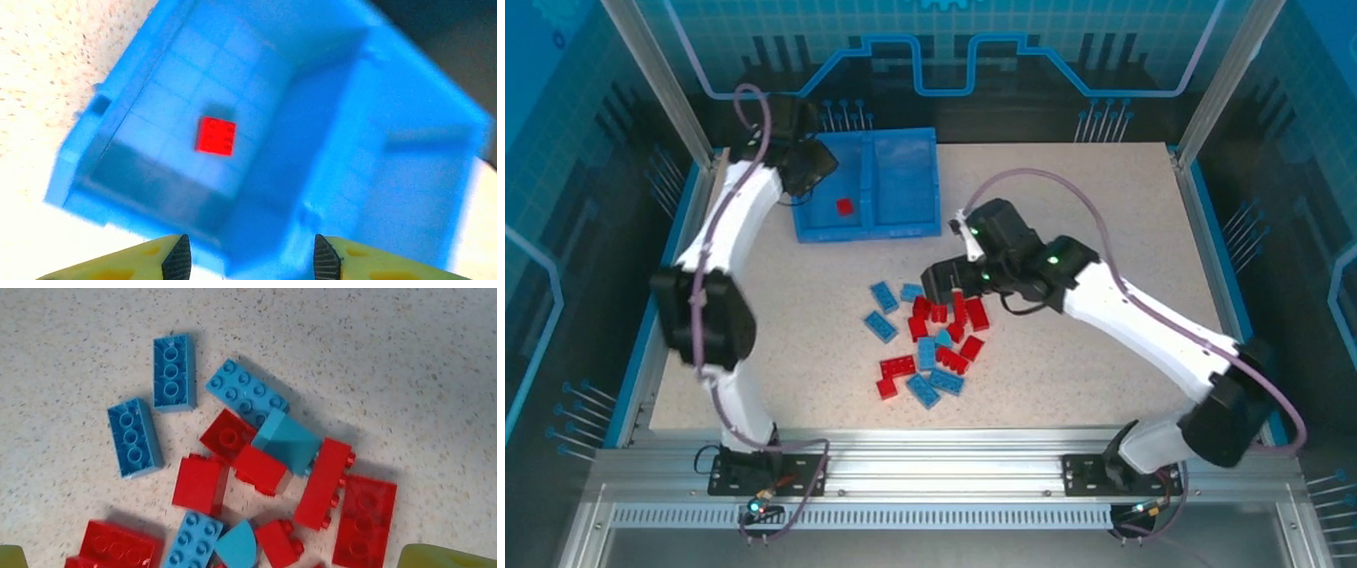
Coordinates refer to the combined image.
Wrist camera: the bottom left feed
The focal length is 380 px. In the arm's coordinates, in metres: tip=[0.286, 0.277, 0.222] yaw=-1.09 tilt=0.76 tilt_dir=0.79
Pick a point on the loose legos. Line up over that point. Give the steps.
Loose legos: pixel (260, 469)
Where the gripper would land: (281, 536)
Error right in the image ≈ -0.008 m
Error up in the image ≈ 0.044 m
Image right, in the arm's axes = (cos(yaw), sin(yaw)) = (cos(-1.09), sin(-1.09)) = (0.462, -0.887)
Image up, in the arm's axes = (-sin(yaw), cos(yaw)) = (0.887, 0.462)
Move = error right × image right + error up × image up = -0.008 × (0.462, -0.887) + 0.044 × (0.887, 0.462) = (0.035, 0.027) m
Target = tip + move = (0.286, 0.277) + (0.035, 0.027) = (0.321, 0.304) m
Length of the move = √(0.035² + 0.027²) = 0.044 m
Lined up before moving (within 0.02 m)? 0.044 ≥ 0.02, so no
